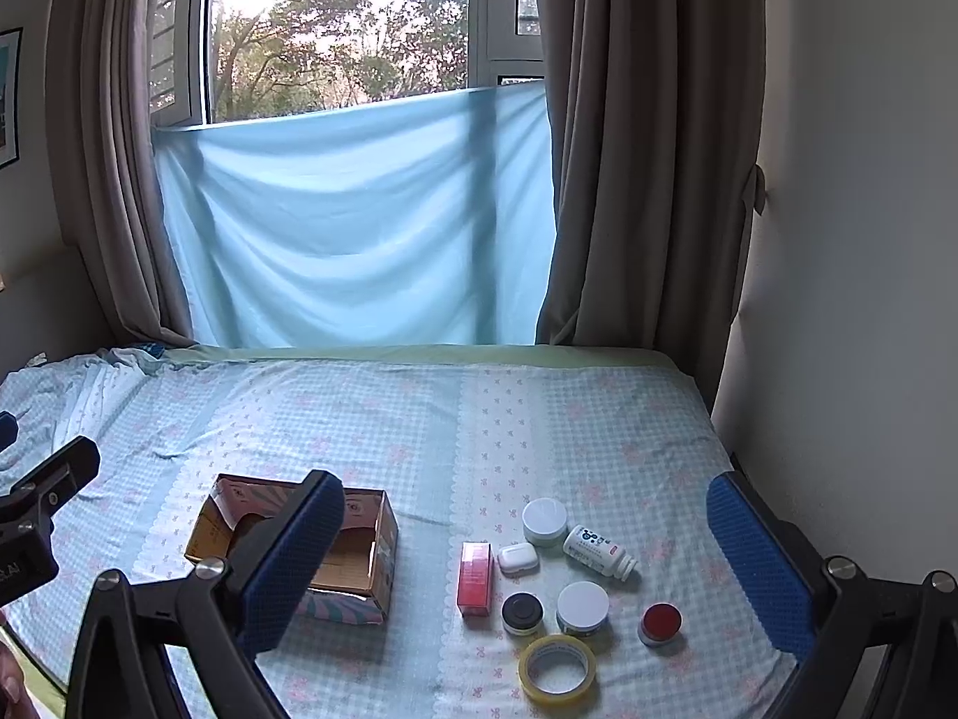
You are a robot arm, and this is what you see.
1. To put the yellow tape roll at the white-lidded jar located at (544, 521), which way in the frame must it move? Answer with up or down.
up
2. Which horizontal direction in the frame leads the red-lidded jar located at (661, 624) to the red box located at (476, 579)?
left
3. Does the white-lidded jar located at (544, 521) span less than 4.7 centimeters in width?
no
